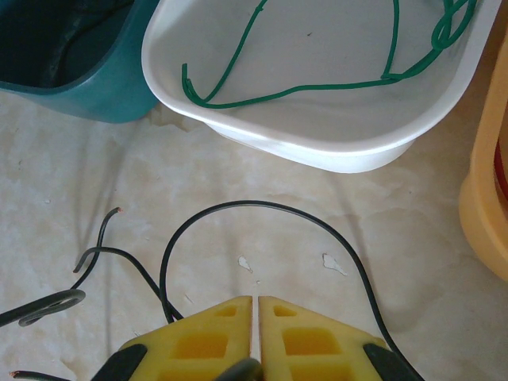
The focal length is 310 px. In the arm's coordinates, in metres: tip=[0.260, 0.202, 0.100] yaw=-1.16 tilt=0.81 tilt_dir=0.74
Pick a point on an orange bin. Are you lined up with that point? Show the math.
Orange bin: at (484, 192)
Where the gripper would land if lowered straight down: (306, 302)
Gap right in the picture ≈ 0.073 m
Gap up in the picture ≈ 0.037 m
Picture right, in the arm's axes = (cos(yaw), sin(yaw)) = (cos(-1.16), sin(-1.16)) = (0.399, -0.917)
Picture up, in the arm's axes = (-sin(yaw), cos(yaw)) = (0.917, 0.399)
Move = gap right * picture right + gap up * picture up = 0.073 * (0.399, -0.917) + 0.037 * (0.917, 0.399) = (0.063, -0.052) m
New position = tip + move = (0.260, 0.202) + (0.063, -0.052) = (0.323, 0.150) m
Length of the move = sqrt(0.063^2 + (-0.052)^2) = 0.082 m
Lined up (within 0.02 m)? 0.082 >= 0.02, so no
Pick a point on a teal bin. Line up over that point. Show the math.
Teal bin: at (71, 51)
Where the gripper would land if lowered straight down: (306, 302)
Gap right in the picture ≈ -0.205 m
Gap up in the picture ≈ 0.221 m
Picture right, in the arm's axes = (cos(yaw), sin(yaw)) = (cos(-1.16), sin(-1.16)) = (0.399, -0.917)
Picture up, in the arm's axes = (-sin(yaw), cos(yaw)) = (0.917, 0.399)
Move = gap right * picture right + gap up * picture up = -0.205 * (0.399, -0.917) + 0.221 * (0.917, 0.399) = (0.121, 0.276) m
New position = tip + move = (0.260, 0.202) + (0.121, 0.276) = (0.381, 0.478) m
Length of the move = sqrt(0.121^2 + 0.276^2) = 0.301 m
Lined up to begin with (within 0.02 m)? 0.301 >= 0.02, so no
